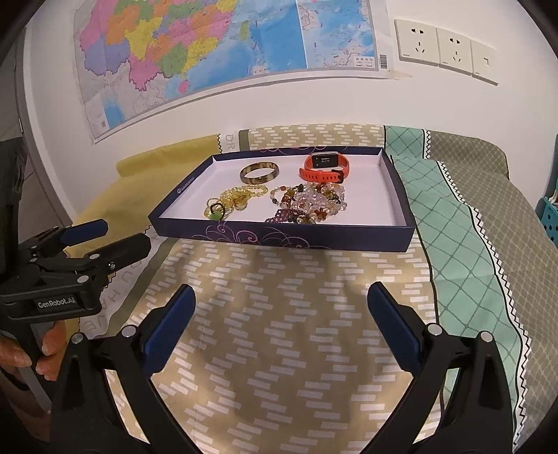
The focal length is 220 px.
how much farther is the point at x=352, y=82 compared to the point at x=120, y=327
About 6.7 in.
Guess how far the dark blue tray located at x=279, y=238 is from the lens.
About 7.9 in.
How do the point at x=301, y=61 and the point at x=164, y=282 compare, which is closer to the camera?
The point at x=164, y=282.
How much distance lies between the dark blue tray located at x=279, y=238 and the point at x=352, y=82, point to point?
About 13.0 in.
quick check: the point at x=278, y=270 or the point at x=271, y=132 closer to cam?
The point at x=278, y=270.
